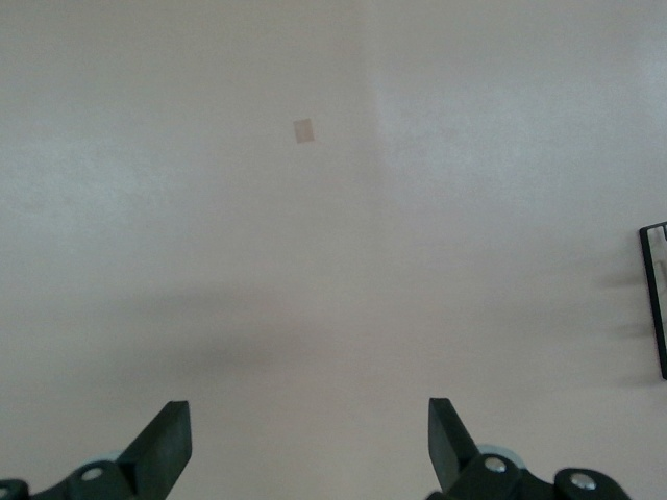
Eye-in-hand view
From this vantage point, how far off is the surface at [118, 189], in cm?
around 54.9 cm

Give an estimate of the distance between the surface at [299, 307] and the surface at [228, 125]. Measure in cm.
around 26.5 cm

Please estimate how far the surface at [118, 189] lies from the surface at [16, 374]. Measure in cm.
around 31.1 cm

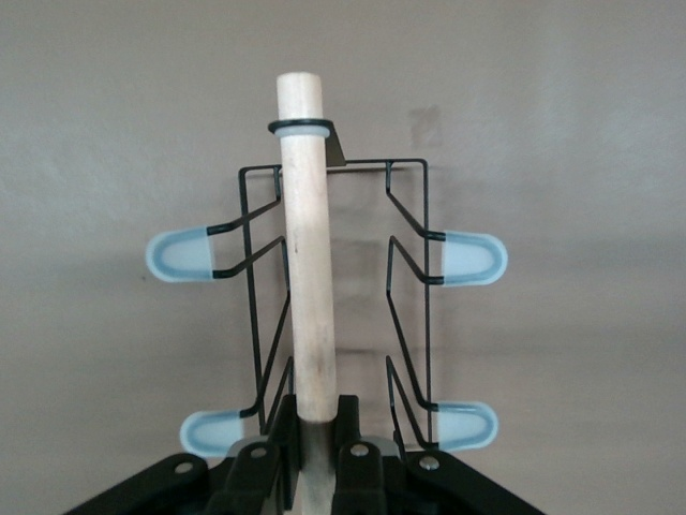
From this vantage point, how far off is the surface at [77, 84], in cm?
around 31.8 cm

Give an estimate of the distance between the surface at [77, 84] and the surface at [123, 105]. Measure in cm.
around 3.9 cm

Please estimate how far the surface at [215, 451] lies from the surface at [411, 397]. Measure in cm.
around 20.4 cm

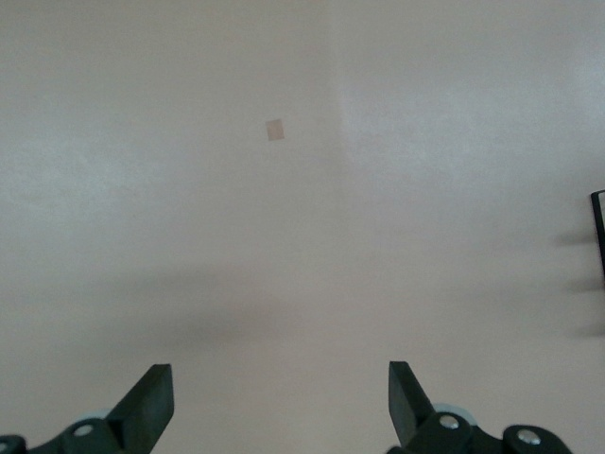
From this vantage point, how far off is the surface at [277, 307], in cm?
around 56.9 cm

Give an estimate of the distance between the surface at [380, 372] and the surface at [330, 412]. Measure in cm.
around 10.4 cm

Please estimate how far the surface at [429, 347] lies from the surface at [451, 113]. Measure in cm.
around 35.9 cm

